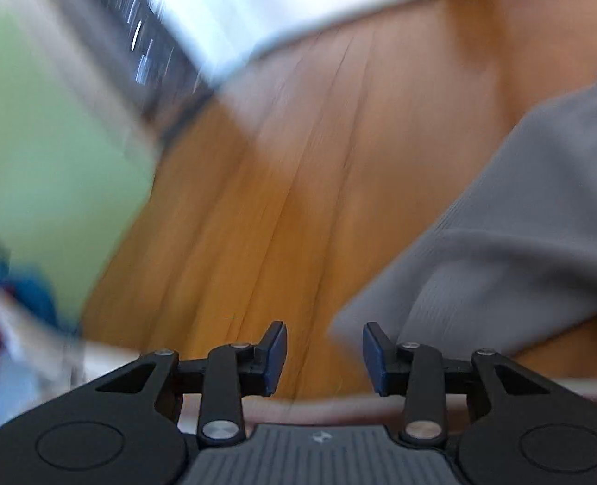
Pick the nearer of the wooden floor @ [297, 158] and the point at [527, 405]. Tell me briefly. The closer one is the point at [527, 405].
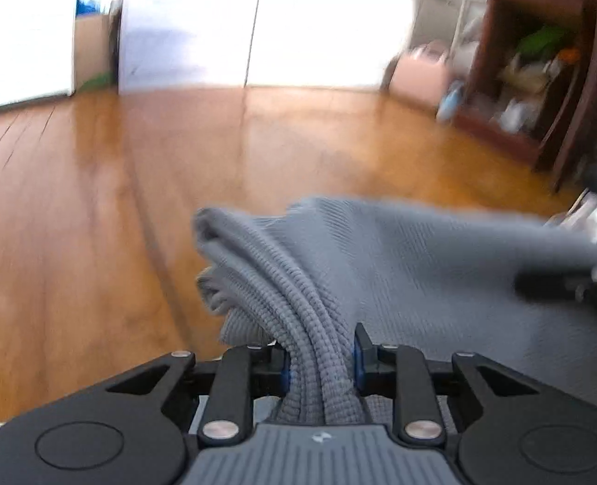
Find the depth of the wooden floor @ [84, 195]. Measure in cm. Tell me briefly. It's roughly 41.5 cm from the lens.
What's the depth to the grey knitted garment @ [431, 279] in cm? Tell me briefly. The camera is 17.7 cm from the grey knitted garment @ [431, 279].
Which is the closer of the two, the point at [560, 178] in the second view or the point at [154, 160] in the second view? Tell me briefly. The point at [154, 160] in the second view.
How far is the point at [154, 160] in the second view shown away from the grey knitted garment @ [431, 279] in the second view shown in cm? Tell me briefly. roughly 48.6 cm
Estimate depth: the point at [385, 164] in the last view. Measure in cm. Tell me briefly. Maybe 64.4 cm.
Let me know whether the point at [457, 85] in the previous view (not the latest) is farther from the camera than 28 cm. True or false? true
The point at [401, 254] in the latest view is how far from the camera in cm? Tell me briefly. Its depth is about 17.9 cm.
